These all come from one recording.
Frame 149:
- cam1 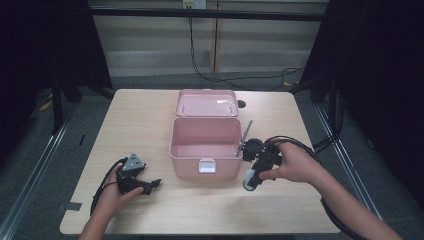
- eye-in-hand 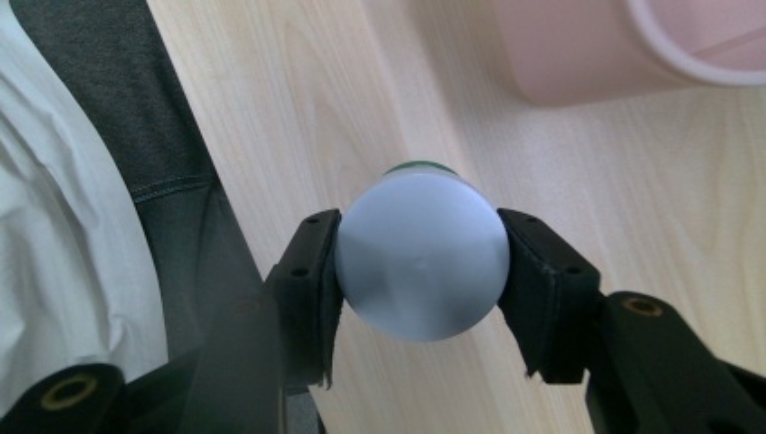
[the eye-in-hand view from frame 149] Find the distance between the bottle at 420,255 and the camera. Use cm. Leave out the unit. 8.7
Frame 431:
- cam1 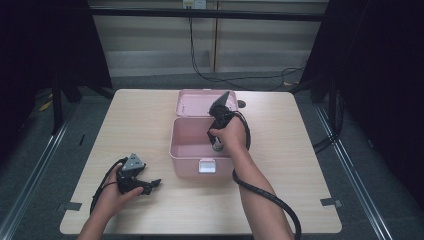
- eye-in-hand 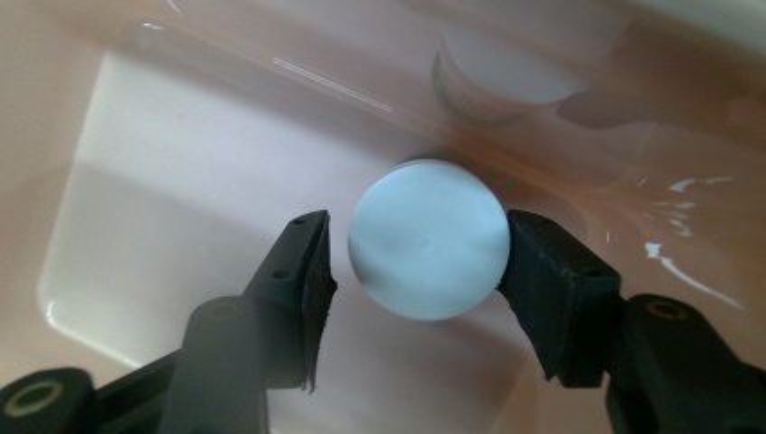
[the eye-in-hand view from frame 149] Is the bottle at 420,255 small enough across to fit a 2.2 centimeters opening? no
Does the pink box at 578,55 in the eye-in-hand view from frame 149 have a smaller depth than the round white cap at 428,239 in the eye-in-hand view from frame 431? no
